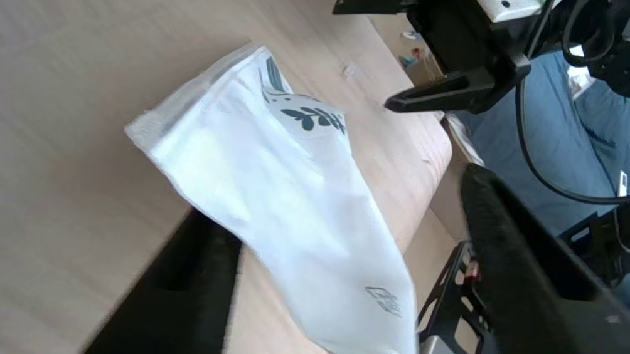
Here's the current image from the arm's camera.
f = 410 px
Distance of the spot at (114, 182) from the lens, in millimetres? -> Estimated at 211 mm.
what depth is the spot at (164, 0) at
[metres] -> I'd estimate 0.264 m.
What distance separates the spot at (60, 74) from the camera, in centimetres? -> Roughly 21.3 cm from the viewpoint.
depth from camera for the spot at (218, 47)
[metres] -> 0.276 m.
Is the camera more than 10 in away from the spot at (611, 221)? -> yes
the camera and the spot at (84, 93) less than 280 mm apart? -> yes
